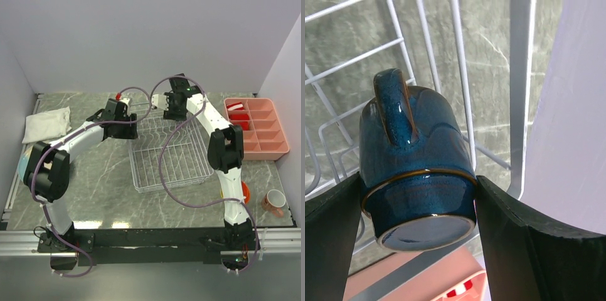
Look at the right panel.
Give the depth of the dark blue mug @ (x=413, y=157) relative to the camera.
That's 115mm.

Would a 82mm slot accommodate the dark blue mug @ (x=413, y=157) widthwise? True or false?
true

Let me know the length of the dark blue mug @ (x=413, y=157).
Maybe 95mm.

